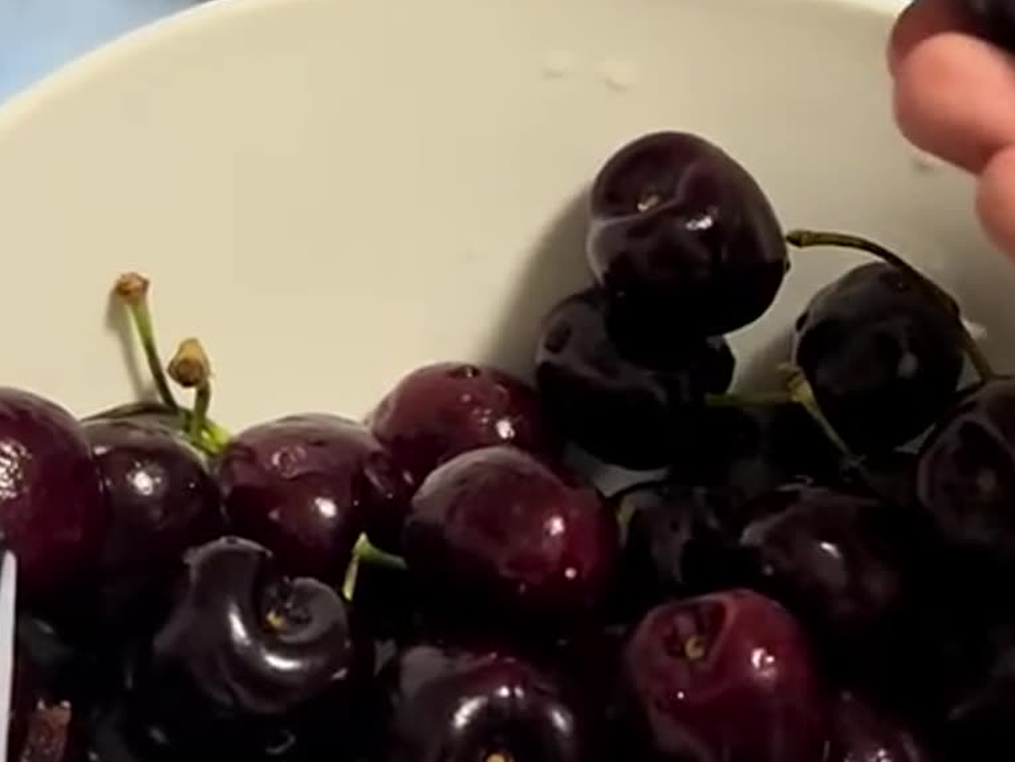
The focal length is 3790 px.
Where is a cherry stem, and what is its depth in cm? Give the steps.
Pixel: (908, 271)
Edge pixels: (796, 228), (998, 371)
Span in the image = √((998 − 796)² + (371 − 228)²) = 247 px
Real span ≈ 3.1 cm
Distance = focal length × real span ÷ span in the image = 3790 × 3.1 ÷ 247 = 47.6 cm
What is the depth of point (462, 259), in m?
0.49
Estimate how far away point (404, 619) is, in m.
0.46
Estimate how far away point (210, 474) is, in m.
0.45
